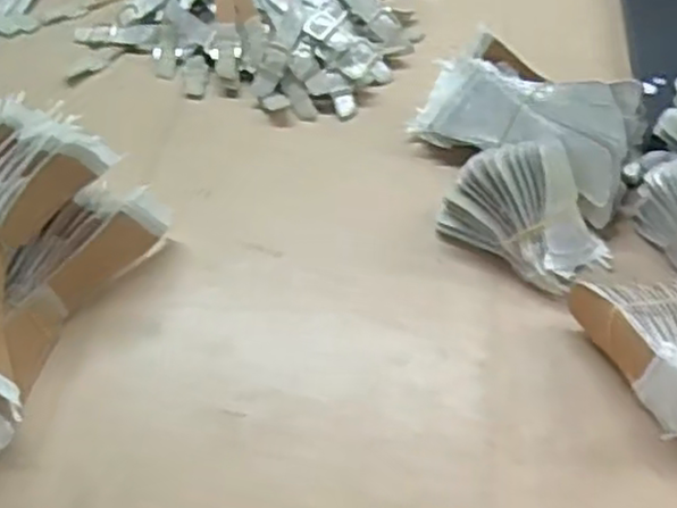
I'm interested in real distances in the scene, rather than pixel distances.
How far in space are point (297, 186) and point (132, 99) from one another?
0.190 m

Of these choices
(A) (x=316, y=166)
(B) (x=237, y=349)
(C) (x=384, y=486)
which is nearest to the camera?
(C) (x=384, y=486)

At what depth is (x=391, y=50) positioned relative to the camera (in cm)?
75.1

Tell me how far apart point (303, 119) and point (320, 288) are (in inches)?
7.39

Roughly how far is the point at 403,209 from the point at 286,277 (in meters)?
0.112

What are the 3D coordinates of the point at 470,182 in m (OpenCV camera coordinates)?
(0.096, -0.052, 0.594)

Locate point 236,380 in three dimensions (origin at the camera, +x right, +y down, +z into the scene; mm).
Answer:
(-67, 83, 539)

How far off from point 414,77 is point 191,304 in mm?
308

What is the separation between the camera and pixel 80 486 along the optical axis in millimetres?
506

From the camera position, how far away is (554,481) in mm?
501

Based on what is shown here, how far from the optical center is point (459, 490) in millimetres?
498

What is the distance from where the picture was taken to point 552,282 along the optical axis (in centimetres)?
57.3

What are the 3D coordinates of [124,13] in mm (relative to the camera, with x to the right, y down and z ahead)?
(-211, -237, 806)

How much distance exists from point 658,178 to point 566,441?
0.202 meters

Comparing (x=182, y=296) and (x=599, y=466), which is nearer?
(x=599, y=466)

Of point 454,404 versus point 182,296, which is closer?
point 454,404

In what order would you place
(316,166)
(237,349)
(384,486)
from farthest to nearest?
(316,166) > (237,349) > (384,486)

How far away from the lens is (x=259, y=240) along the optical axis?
24.78 inches

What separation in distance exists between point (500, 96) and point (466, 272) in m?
0.147

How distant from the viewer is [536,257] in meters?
0.573

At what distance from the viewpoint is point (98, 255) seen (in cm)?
58.5

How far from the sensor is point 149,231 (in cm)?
60.8

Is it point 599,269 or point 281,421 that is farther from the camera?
point 599,269
